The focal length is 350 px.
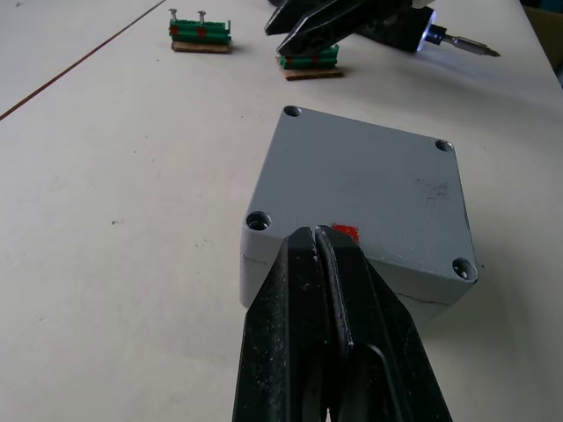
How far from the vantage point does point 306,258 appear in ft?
0.262

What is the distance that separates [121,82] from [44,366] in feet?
0.616

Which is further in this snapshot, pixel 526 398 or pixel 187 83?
pixel 187 83

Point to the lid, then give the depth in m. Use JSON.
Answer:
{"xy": [369, 189], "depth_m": 0.123}

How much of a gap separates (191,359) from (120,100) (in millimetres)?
175

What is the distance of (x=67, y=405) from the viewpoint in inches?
4.66

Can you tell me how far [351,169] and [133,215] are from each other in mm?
110

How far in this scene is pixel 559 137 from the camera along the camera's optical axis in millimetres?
260

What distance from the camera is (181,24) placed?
0.871ft

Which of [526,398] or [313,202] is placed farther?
[526,398]

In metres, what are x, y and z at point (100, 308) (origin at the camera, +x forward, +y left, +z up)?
(0.141, 0.074, -0.041)

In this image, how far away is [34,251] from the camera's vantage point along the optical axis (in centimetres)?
15.3

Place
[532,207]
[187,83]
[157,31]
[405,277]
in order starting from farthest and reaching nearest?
[157,31] > [187,83] > [532,207] > [405,277]

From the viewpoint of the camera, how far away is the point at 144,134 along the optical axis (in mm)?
209

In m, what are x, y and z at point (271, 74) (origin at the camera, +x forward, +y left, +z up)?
(0.267, 0.007, 0.105)

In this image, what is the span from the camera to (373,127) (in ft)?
0.487

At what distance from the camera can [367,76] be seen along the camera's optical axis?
281 mm

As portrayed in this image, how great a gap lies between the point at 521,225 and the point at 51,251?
24.7 centimetres
